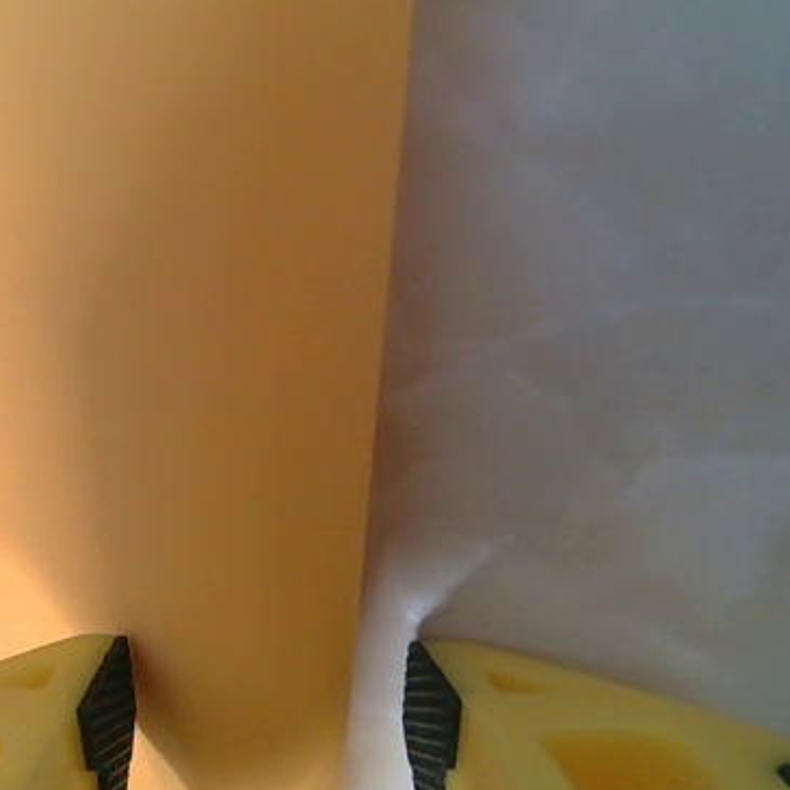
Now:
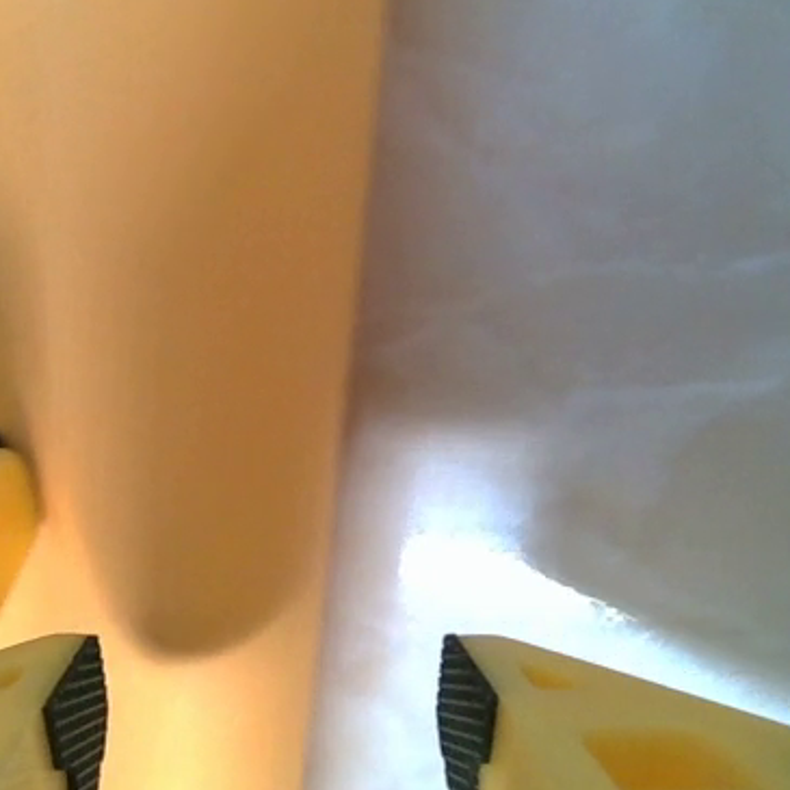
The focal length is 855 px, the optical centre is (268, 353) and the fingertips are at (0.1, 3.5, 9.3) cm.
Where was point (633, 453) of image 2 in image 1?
[724, 537]
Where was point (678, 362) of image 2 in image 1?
out of view
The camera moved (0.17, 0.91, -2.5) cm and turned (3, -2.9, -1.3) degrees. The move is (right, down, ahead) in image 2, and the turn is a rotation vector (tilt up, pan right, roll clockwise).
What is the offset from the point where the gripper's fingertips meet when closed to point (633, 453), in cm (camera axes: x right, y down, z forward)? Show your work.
Match in image 1: (724, 537)
Lens distortion: small
Corrected for the turn = (724, 537) rotated by (-3, 2.9, 1.3) degrees = (783, 602)
Shift in x = 783 - 633 = 150 px
Pixels from centre = 783 - 268 = 515 px
Depth = (focal length * move right - pixels from centre * move ahead) / shift = (855 * 0.17 - 515 * (-2.5)) / 150 = (145.35 - (-1287.5)) / 150 = 1432.85 / 150 = 9.6 cm
Right of the camera = (x - centre x) * depth / focal length = (633 - 268) * 9.6 / 855 = 4.1 cm
Down from the camera = (y - centre y) * depth / focal length = (453 - 353) * 9.6 / 855 = 1.1 cm
Offset = (right, down, depth) - fingertips = (4.1, 1.1, 9.6) - (0.1, 3.5, 9.3) = (4.0, -2.4, 0.3) cm
Between the fingers? no
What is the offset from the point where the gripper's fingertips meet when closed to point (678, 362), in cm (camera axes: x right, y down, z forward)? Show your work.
Match in image 1: out of view, so can't triangulate
Depth by eye: about 8.9 cm
Right of the camera = (x - centre x) * depth / focal length = (678 - 268) * 8.9 / 855 = 4.3 cm
Down from the camera = (y - centre y) * depth / focal length = (362 - 353) * 8.9 / 855 = 0.1 cm
Offset = (right, down, depth) - fingertips = (4.3, 0.1, 8.9) - (0.1, 3.5, 9.3) = (4.2, -3.4, -0.4) cm
Between the fingers? no
